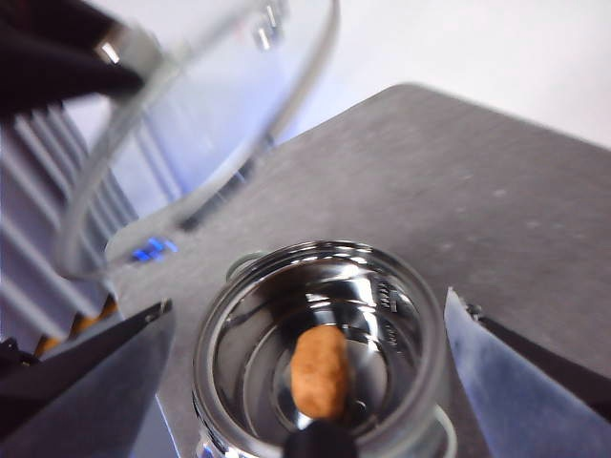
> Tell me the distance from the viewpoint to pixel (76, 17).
Around 0.218 m.
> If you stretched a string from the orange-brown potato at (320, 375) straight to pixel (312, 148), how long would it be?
Around 0.576 m.
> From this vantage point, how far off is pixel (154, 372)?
Around 0.114 m.
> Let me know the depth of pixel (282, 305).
Around 0.504 m.
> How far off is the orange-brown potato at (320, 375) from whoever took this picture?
Around 0.404 m.
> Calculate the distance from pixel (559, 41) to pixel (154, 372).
Around 0.795 m.
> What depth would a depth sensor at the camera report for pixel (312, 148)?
Around 0.893 m.
